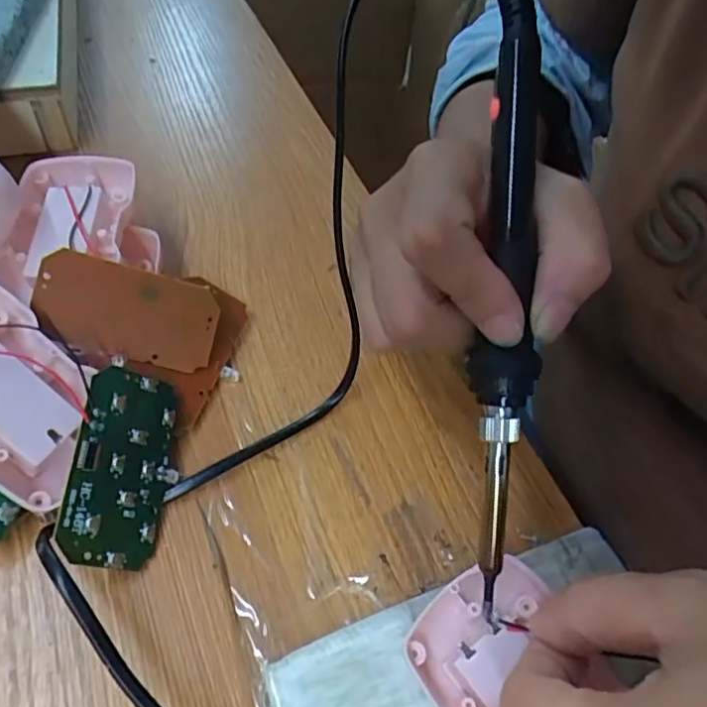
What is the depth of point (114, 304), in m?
0.25
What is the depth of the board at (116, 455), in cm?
22.5
